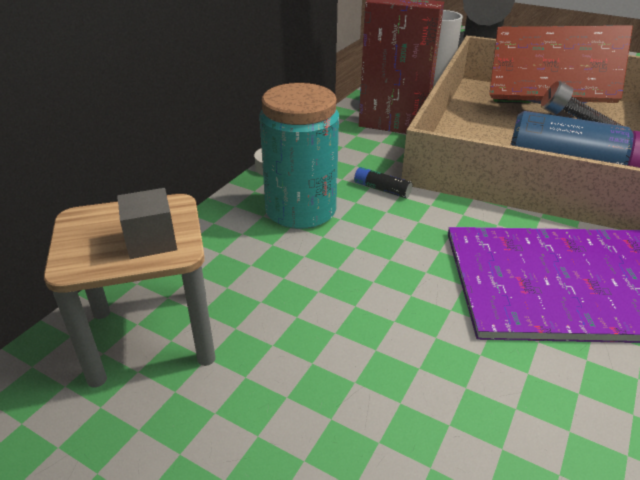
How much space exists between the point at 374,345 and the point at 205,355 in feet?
0.474

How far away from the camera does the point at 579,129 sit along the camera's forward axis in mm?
651

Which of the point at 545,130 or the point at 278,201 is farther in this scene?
the point at 545,130

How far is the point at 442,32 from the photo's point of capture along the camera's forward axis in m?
0.921

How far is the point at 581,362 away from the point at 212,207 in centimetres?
42.0

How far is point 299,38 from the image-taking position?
1287mm

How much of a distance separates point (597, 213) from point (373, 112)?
1.112 ft

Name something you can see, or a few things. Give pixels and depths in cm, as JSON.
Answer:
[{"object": "bolt", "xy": [567, 103], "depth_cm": 68.0}, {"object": "jar", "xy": [299, 154], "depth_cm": 55.7}]

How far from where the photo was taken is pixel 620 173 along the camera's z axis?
0.588 m

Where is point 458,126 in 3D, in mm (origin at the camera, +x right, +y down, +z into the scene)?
(208, -170, 828)

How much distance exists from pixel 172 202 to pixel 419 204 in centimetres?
31.6

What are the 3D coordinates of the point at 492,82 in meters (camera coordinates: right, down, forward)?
(0.252, -0.230, 0.807)

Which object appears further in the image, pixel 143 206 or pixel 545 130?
pixel 545 130

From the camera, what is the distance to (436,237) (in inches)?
23.97

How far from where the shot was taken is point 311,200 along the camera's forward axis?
59.2 centimetres

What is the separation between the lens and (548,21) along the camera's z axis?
167.90 inches

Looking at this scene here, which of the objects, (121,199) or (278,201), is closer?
(121,199)

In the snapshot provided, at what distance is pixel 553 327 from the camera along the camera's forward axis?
48.5 cm
